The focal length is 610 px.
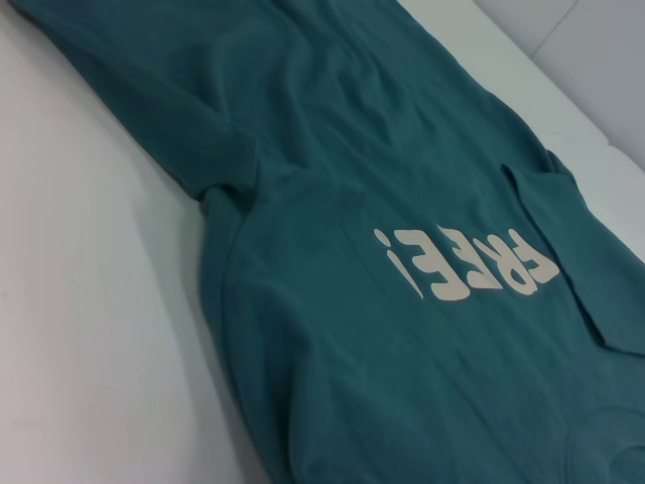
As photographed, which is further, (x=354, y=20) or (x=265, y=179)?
(x=354, y=20)

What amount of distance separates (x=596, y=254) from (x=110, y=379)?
15.90 inches

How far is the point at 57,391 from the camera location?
194mm

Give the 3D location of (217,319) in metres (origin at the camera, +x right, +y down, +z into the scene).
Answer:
(-0.039, 0.029, 0.241)

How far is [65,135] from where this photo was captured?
276 mm

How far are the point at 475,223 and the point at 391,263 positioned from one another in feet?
0.39

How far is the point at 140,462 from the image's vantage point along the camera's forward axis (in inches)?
7.58

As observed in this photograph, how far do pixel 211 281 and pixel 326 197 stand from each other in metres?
0.10

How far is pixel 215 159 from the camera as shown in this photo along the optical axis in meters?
0.28

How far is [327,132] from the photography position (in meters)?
0.41

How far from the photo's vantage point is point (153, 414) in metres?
0.21

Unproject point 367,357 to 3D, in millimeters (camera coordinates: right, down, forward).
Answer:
(23, 49, 269)

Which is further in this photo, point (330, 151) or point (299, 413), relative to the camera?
point (330, 151)

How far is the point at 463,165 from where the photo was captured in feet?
1.61

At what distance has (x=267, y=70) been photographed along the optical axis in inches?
16.70

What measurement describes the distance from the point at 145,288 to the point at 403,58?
43.7 centimetres

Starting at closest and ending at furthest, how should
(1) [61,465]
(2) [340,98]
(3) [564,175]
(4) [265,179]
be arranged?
(1) [61,465]
(4) [265,179]
(2) [340,98]
(3) [564,175]

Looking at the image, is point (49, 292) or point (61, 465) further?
point (49, 292)

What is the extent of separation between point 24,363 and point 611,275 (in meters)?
0.42

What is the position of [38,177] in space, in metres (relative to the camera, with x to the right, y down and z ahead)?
(-0.112, -0.028, 0.251)

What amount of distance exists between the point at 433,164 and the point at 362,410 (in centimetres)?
26.5

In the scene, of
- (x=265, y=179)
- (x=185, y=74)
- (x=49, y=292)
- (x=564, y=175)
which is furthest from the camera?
(x=564, y=175)

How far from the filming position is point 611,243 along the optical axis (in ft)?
1.66
